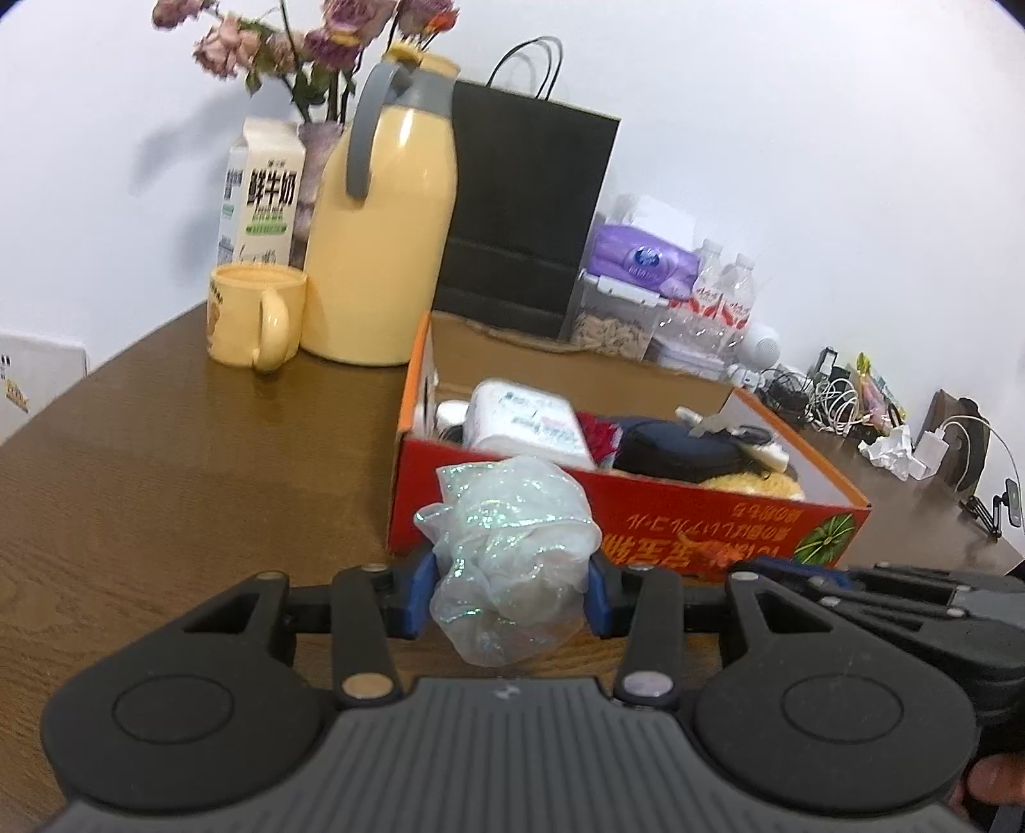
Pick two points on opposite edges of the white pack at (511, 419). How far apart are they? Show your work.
Actual size ≈ 6.4 cm
Opposite edges: (466, 411), (582, 433)
Apparent size = √((582 - 466)² + (433 - 411)²) = 118 px
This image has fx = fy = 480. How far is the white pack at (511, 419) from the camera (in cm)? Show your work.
Distance from the camera = focal length × actual size / apparent size = 480 × 6.4 / 118 = 26.0 cm
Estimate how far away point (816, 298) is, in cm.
72.2
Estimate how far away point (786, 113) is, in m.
0.56
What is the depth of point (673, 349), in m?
0.61
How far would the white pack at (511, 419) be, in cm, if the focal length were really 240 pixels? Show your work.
Distance from the camera = focal length × actual size / apparent size = 240 × 6.4 / 118 = 13.0 cm
